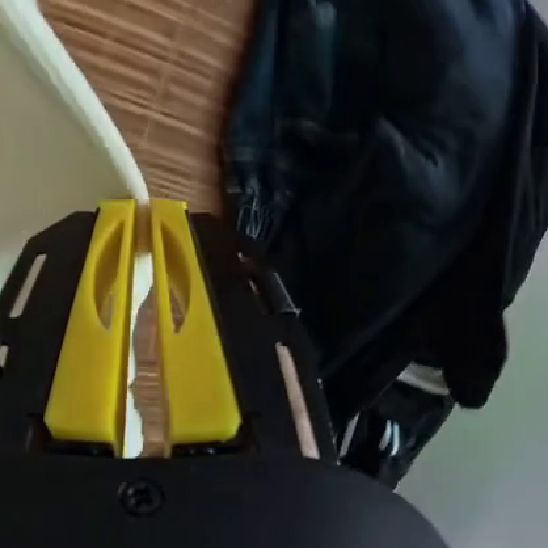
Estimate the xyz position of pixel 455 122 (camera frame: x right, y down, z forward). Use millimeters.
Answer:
(165, -120, 293)

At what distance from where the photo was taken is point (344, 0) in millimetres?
301

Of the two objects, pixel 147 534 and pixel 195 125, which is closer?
pixel 147 534

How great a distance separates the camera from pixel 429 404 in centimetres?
48.4

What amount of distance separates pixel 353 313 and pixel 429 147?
0.508ft

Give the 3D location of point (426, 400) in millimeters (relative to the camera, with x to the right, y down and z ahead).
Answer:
(212, 168, 479)

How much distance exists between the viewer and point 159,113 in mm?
258

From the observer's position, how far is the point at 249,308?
0.279ft

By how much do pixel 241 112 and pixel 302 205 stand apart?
0.09 meters

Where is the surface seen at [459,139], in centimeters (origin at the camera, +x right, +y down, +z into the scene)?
(16.9, -10.7, 29.7)

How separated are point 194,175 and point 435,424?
0.49 metres

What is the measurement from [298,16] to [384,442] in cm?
48.3

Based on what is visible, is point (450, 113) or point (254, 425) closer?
point (254, 425)

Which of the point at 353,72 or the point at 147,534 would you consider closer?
the point at 147,534

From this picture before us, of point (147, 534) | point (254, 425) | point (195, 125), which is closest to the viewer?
point (147, 534)

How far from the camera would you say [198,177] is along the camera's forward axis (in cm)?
29.0

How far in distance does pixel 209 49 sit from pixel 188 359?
288 millimetres

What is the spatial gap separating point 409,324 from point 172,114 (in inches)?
11.67

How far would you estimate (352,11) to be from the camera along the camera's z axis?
30.1 centimetres

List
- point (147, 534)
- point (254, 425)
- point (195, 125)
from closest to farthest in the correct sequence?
point (147, 534), point (254, 425), point (195, 125)

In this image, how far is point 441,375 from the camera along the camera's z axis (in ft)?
1.46

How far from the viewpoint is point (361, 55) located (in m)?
0.30

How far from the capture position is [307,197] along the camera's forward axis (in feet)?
1.04
